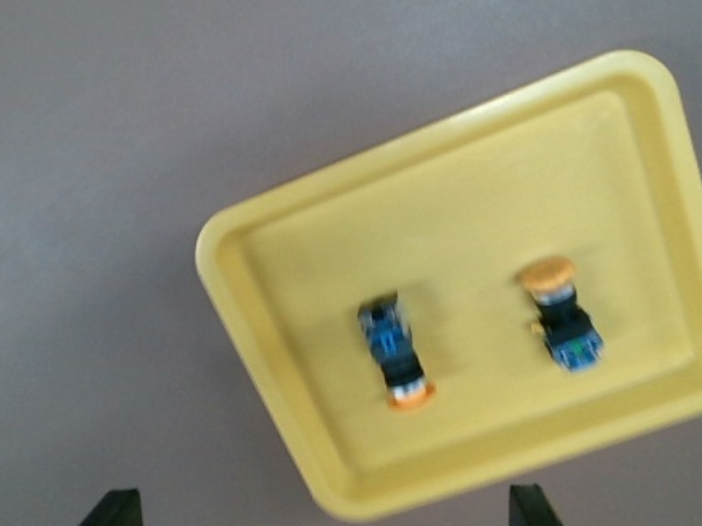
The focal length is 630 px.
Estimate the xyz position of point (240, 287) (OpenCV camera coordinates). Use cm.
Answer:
(-8.0, 1.8, 45.7)

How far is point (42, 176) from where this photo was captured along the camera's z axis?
0.454 meters

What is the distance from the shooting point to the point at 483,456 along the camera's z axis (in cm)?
47.5

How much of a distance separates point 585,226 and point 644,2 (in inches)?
5.83

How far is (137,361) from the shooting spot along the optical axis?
492 mm

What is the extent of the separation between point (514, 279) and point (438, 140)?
11.9 cm

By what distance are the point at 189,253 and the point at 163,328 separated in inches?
2.60

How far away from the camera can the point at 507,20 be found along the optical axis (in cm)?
39.8

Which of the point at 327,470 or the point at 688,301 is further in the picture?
the point at 327,470

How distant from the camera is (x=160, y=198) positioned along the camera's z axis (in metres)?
0.452

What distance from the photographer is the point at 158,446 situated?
514 millimetres

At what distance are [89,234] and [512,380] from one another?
0.337 m

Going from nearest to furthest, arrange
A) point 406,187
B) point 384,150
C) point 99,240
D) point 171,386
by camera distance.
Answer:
point 384,150
point 406,187
point 99,240
point 171,386

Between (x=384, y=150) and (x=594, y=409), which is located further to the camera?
(x=594, y=409)

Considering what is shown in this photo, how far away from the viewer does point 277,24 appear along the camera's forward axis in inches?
16.18

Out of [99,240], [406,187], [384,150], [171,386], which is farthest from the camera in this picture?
[171,386]

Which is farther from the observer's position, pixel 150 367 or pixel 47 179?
pixel 150 367

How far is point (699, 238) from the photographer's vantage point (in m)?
0.405

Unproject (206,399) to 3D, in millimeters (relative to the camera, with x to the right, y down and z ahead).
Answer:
(-114, 109, 497)

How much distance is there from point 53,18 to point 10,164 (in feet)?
0.357

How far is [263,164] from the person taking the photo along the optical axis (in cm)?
43.9

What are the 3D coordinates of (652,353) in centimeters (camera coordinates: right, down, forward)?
(22.7, 6.8, 45.9)

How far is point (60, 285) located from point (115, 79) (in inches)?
6.39
